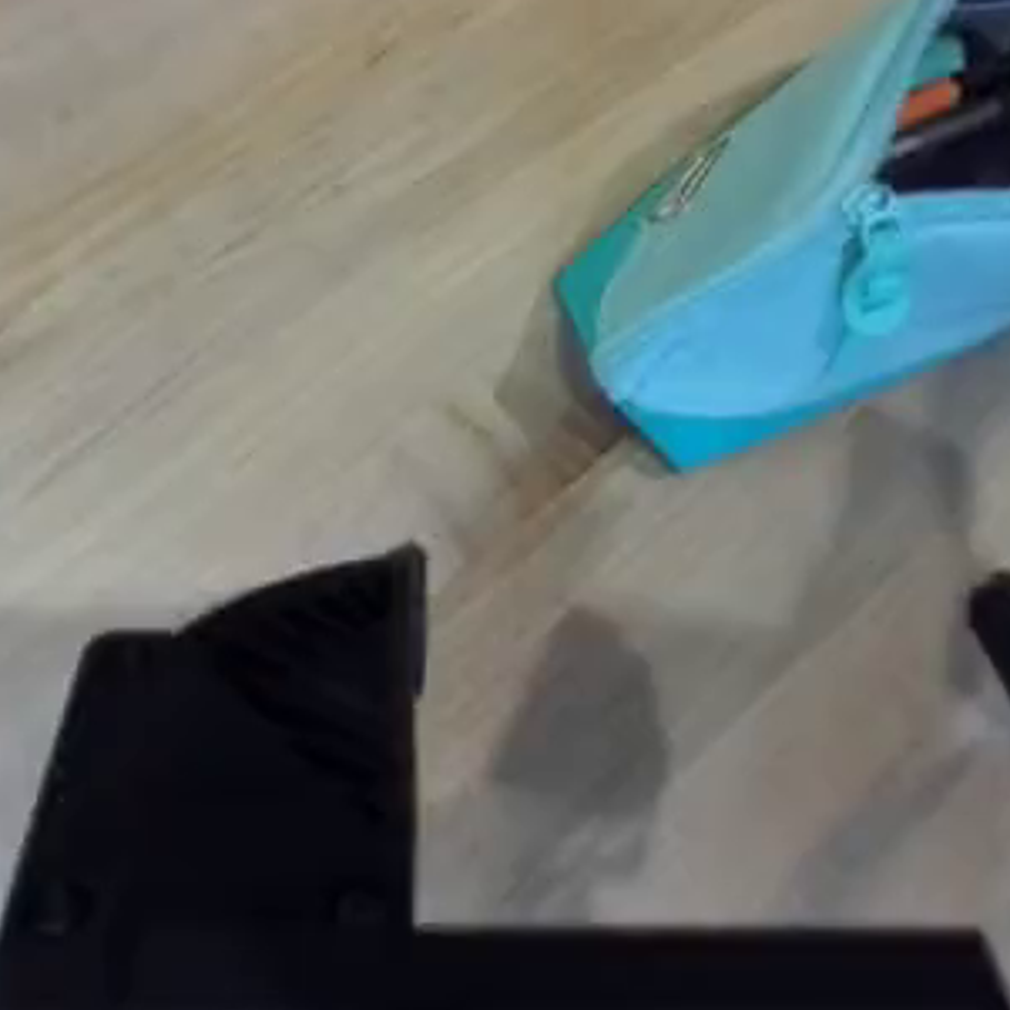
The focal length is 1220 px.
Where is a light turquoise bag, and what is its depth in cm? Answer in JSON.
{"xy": [786, 286], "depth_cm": 33.3}
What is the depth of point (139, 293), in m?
0.359
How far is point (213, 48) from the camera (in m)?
0.380
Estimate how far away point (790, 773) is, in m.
0.386
